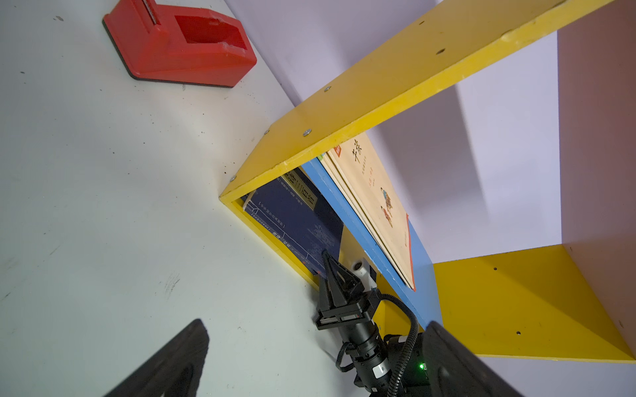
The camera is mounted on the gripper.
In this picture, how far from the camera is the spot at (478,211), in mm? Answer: The spot at (478,211) sits about 662 millimetres away.
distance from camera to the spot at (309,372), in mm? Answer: It's 336 millimetres away.
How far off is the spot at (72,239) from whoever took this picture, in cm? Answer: The spot at (72,239) sits about 17.6 centimetres away.
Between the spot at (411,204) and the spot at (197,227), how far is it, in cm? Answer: roughly 61.4 centimetres
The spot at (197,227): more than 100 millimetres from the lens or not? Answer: Yep.
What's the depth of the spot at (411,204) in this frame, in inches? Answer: Close to 27.2 inches.
